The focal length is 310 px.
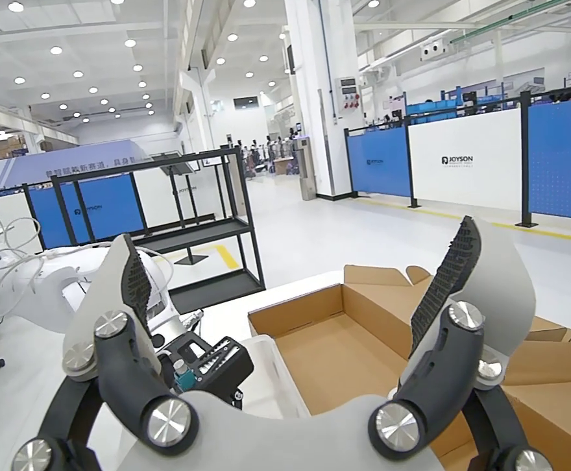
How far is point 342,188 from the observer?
3.50 meters

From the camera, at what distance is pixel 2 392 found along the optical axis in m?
1.69

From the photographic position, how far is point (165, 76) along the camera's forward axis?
18.482 ft

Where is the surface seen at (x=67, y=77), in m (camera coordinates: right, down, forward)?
(-3.759, -2.691, 5.222)

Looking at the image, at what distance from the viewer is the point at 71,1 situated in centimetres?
380.8

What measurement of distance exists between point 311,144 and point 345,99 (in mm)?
607

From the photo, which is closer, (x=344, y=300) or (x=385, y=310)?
(x=385, y=310)

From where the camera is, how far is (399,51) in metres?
4.62

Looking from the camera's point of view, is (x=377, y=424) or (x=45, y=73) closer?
(x=377, y=424)

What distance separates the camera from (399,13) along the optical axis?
15.455ft

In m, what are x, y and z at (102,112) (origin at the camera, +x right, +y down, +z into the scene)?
(-3.282, -2.188, 5.540)

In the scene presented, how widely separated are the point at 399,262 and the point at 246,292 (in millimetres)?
1223

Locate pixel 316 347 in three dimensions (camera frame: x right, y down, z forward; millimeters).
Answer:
(53, 202, 586)

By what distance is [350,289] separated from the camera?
637mm

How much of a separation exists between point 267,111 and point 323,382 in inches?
198.32

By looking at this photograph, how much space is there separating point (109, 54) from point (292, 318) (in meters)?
6.25

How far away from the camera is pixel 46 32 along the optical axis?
413.2 centimetres

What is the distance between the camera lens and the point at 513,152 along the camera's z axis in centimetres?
233.6

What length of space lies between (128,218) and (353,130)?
233.4 cm

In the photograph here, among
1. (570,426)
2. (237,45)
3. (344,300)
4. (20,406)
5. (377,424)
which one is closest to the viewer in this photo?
(377,424)

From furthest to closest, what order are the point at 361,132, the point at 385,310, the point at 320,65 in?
the point at 361,132 → the point at 320,65 → the point at 385,310

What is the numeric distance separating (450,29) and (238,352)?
5.73 meters

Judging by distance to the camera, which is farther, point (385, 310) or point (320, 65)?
point (320, 65)
